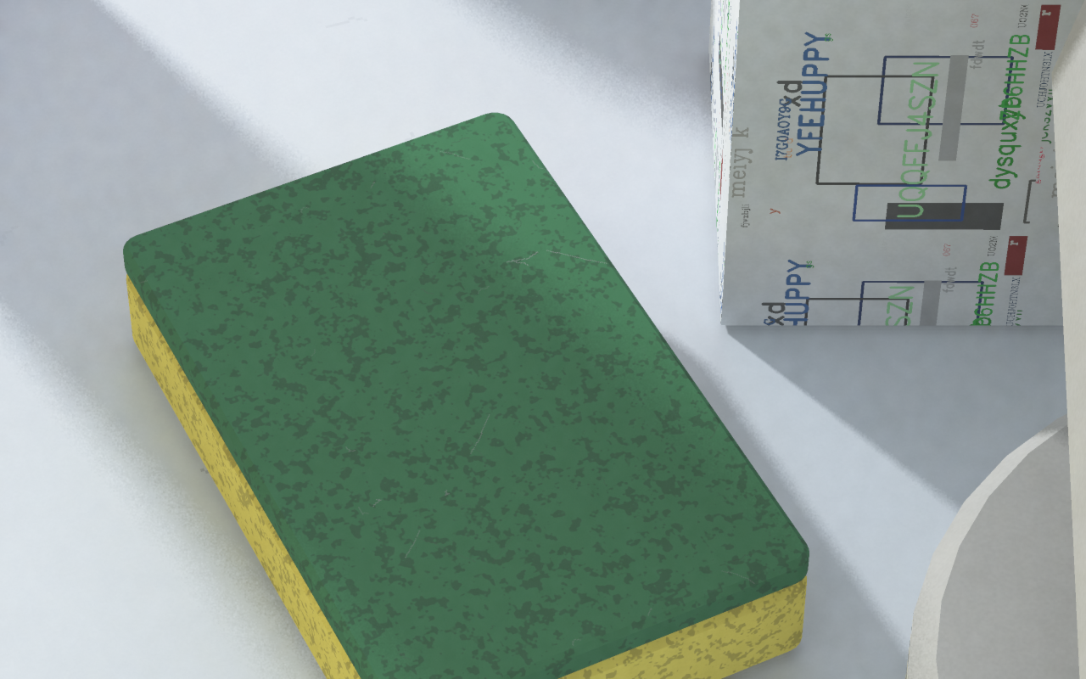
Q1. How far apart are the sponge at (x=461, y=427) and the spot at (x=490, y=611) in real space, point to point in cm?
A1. 3.8 cm

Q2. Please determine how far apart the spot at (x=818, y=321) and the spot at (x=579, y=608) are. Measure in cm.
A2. 9.4 cm

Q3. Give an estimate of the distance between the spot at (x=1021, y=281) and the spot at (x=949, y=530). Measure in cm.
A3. 7.6 cm

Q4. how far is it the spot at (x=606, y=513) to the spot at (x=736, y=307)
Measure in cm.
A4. 6.9 cm

